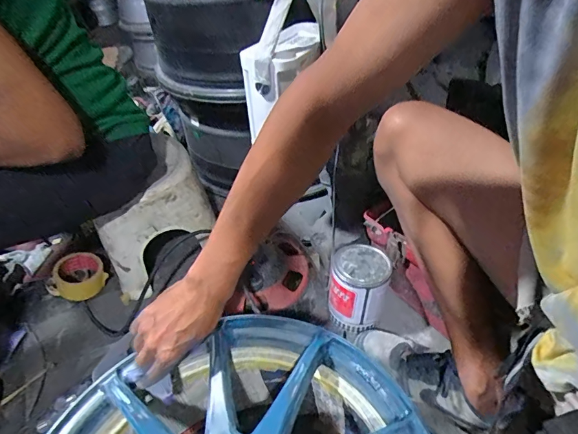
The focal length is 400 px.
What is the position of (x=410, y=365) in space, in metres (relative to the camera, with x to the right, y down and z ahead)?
(0.187, 0.228, 0.605)

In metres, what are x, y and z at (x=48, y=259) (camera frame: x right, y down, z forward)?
(-0.550, 0.096, 0.921)

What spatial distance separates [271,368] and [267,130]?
1.079 feet

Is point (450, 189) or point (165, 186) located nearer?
point (450, 189)

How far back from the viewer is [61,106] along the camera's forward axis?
516mm

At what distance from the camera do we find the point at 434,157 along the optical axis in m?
0.497

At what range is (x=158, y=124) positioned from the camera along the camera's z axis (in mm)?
1148

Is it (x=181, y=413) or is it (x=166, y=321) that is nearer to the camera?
(x=166, y=321)

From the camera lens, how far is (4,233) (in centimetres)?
55.0

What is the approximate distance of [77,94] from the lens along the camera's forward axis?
561 mm

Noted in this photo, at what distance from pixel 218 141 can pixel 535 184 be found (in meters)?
0.782

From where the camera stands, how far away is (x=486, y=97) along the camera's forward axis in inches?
25.71

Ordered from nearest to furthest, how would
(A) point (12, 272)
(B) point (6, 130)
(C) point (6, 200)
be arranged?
1. (B) point (6, 130)
2. (C) point (6, 200)
3. (A) point (12, 272)

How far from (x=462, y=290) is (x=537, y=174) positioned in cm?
28.2

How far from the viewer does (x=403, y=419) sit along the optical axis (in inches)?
16.28

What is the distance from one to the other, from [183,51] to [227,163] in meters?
0.273

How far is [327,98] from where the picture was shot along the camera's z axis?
348mm

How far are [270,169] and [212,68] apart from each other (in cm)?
51.2

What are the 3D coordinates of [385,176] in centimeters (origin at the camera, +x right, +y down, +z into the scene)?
(13.5, -5.7, 55.2)

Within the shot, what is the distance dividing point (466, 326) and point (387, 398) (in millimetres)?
163

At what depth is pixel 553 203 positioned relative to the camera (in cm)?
28.0

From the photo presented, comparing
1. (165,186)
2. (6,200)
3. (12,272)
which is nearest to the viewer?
(6,200)

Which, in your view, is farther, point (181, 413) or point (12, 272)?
point (12, 272)
